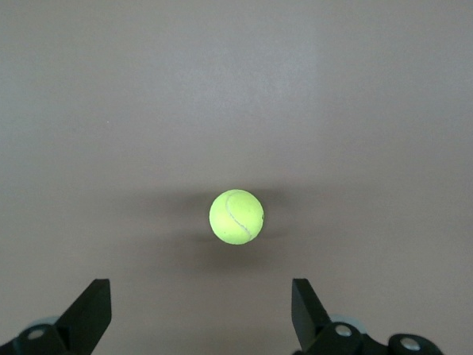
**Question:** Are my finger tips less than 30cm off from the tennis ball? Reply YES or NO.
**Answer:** YES

